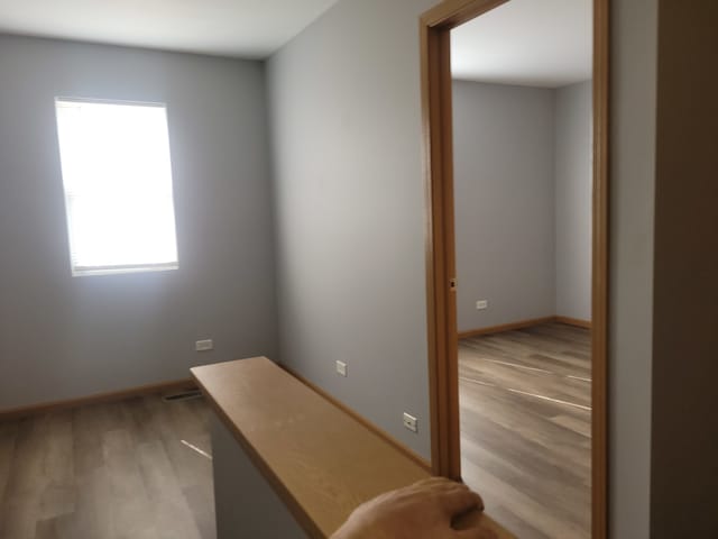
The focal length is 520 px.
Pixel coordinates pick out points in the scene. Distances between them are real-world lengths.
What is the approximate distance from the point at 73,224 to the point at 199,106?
53.5 inches

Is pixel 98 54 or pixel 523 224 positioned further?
pixel 523 224

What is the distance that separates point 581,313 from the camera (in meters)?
5.98

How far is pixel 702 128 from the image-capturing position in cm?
167

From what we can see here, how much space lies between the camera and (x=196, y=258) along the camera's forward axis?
442cm

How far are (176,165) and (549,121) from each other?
4.16m

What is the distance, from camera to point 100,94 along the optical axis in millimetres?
3971

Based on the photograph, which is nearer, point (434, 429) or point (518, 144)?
point (434, 429)

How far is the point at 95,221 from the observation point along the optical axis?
409 centimetres

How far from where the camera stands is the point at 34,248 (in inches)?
151

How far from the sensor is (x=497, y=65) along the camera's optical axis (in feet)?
16.3

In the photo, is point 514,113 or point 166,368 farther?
point 514,113

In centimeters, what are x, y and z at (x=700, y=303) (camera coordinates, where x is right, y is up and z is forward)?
(112, -11, 172)

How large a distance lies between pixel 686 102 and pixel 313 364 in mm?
3176

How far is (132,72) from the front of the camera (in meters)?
4.05

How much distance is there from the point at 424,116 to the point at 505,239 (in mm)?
3619

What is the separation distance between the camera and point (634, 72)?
1.57 meters

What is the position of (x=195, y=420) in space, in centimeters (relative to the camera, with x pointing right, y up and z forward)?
(-116, -108, 374)

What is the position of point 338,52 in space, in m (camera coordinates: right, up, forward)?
(-0.13, 1.40, 3.38)

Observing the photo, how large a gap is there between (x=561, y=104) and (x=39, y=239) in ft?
17.6

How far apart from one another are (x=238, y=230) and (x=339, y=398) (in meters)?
1.76

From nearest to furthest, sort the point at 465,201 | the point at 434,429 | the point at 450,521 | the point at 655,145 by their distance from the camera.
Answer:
the point at 450,521 < the point at 655,145 < the point at 434,429 < the point at 465,201

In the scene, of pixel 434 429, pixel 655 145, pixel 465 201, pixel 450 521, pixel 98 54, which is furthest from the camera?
pixel 465 201
